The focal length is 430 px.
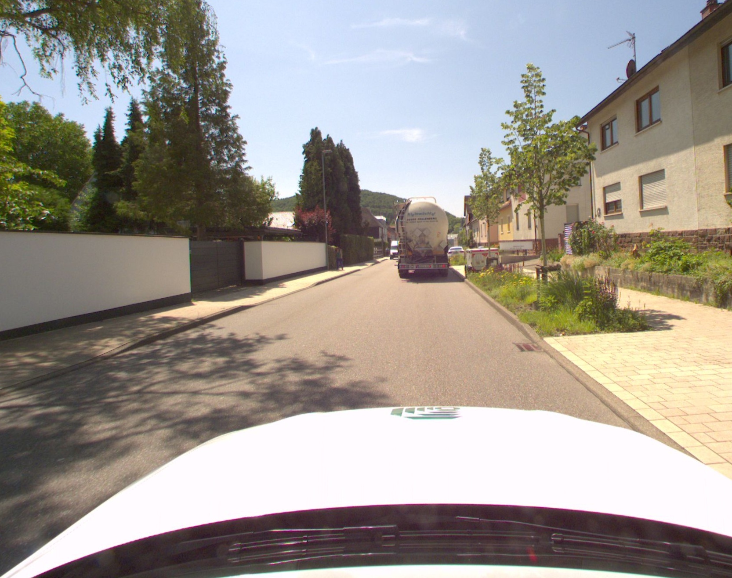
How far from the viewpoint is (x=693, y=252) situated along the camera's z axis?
9891mm

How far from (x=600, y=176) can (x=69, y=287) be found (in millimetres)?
19723

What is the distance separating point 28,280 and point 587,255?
16.4 meters

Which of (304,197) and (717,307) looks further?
(304,197)

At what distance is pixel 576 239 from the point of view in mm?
16732

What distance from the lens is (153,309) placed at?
11.6 metres

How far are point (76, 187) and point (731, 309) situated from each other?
52165 mm

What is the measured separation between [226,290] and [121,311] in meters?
6.43

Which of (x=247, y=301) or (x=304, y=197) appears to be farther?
(x=304, y=197)

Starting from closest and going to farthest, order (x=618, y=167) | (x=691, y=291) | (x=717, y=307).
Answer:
(x=717, y=307), (x=691, y=291), (x=618, y=167)

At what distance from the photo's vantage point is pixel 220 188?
17.2 meters

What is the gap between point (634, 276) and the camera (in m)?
10.8

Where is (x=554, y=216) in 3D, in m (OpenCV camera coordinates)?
(13.81, -5.18, 29.26)

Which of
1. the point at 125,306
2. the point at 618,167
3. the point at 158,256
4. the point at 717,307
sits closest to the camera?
the point at 717,307

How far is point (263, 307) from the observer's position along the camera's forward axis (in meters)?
12.3

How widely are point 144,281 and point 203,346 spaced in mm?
4527

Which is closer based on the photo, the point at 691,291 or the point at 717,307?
the point at 717,307

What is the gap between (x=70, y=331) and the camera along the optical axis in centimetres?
865

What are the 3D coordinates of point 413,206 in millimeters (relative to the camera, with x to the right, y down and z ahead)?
(2228, -3740, 19051)

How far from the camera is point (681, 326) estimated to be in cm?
640

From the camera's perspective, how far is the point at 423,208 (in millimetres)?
18909

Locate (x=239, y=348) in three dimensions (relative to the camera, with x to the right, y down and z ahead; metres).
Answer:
(-1.96, 0.91, 7.27)

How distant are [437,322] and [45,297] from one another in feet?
23.6
